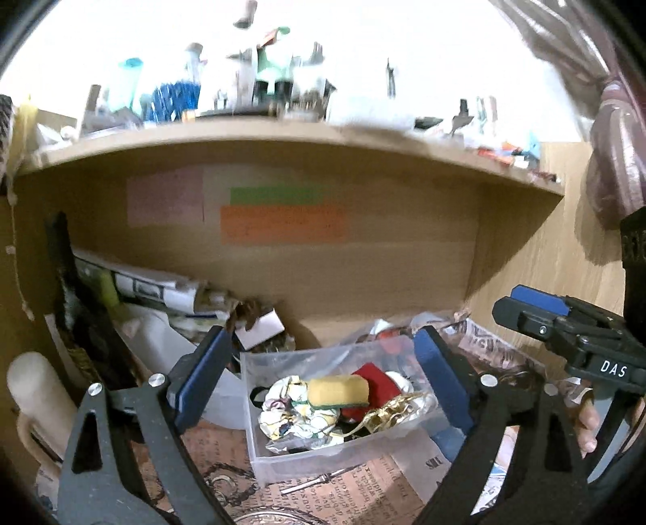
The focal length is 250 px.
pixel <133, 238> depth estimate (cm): 33.3
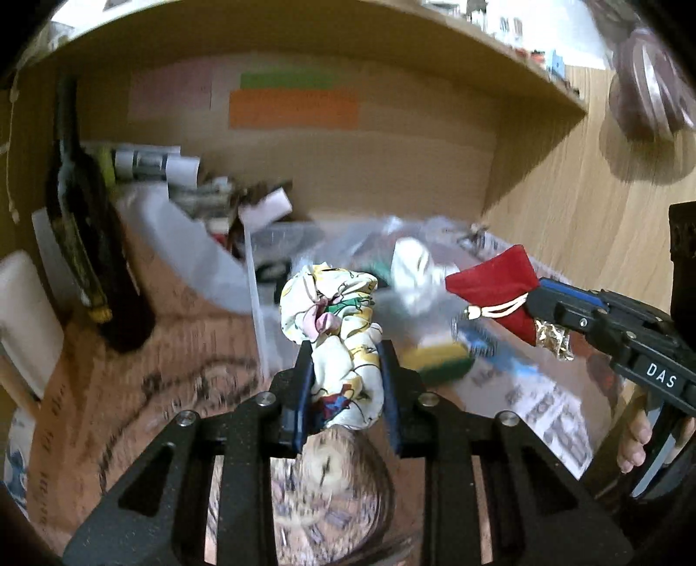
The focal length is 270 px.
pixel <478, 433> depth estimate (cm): 6.4
